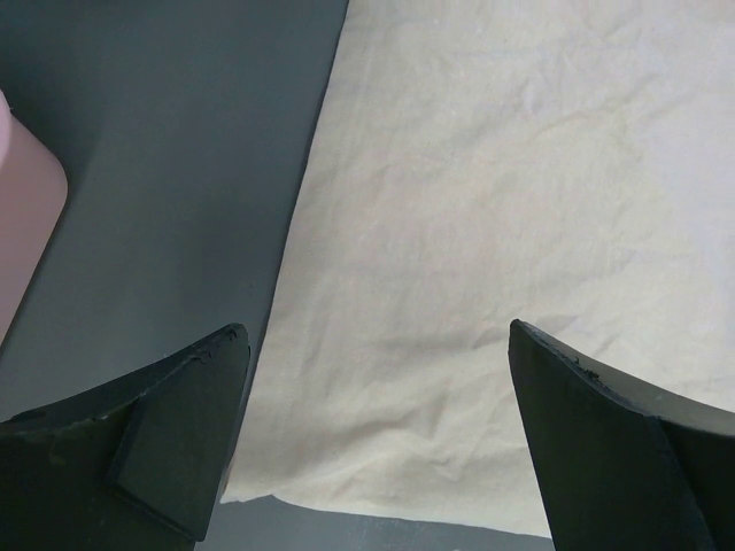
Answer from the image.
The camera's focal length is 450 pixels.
**Along the gripper's axis, how far is the wrinkled cloth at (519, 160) ahead of the jaws, in cm?**
The wrinkled cloth: 16.1 cm.

**From the jaws, how far left or right is the wrinkled cloth, in cm?**
Roughly 9.1 cm right.

